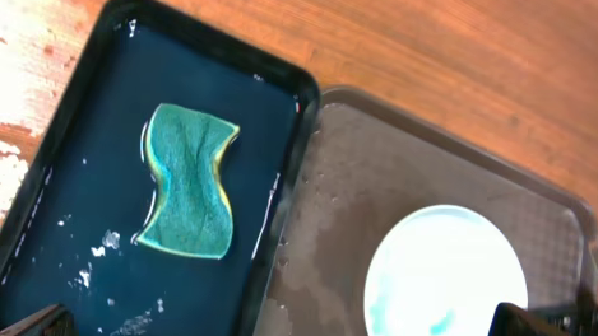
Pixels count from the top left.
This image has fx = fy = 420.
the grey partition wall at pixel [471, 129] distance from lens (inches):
can't see any grey partition wall
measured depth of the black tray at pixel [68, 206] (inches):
11.9
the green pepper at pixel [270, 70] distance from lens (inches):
green pepper not found
